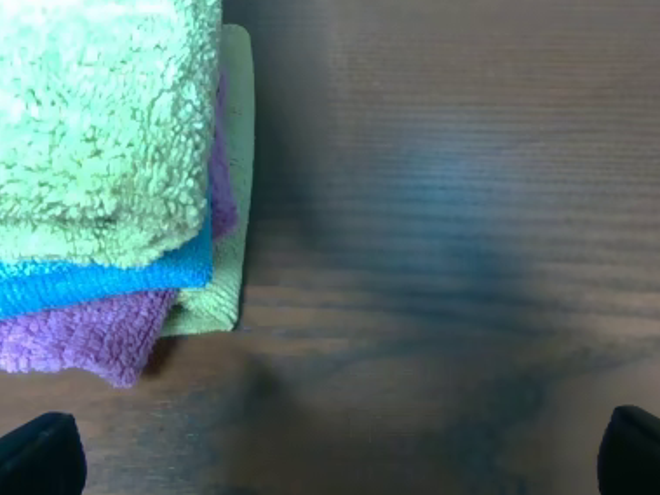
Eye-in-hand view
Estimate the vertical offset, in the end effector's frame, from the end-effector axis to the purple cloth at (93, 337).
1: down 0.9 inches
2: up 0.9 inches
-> 1
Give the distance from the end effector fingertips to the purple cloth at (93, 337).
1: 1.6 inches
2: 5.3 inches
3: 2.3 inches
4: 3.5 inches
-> 4
